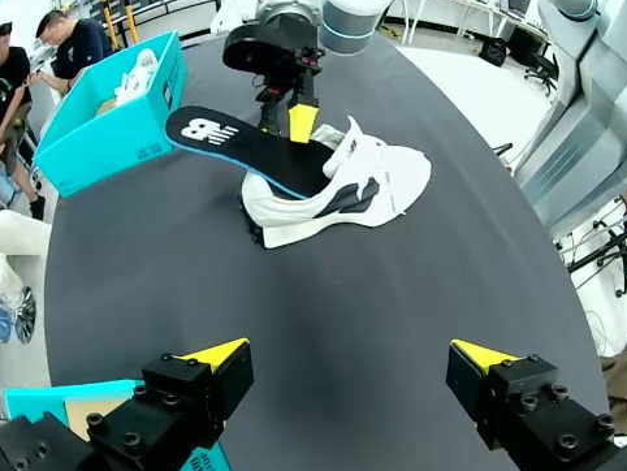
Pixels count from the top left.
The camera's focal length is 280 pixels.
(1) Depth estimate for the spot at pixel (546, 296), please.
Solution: approximately 13.5 in
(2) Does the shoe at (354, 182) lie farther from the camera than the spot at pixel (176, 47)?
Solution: no
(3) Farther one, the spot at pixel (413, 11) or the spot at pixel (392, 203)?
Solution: the spot at pixel (413, 11)
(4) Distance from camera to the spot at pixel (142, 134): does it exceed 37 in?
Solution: no
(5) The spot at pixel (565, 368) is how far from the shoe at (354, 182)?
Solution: approximately 18.9 in
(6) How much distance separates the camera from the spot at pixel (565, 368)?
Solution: approximately 10.9 in
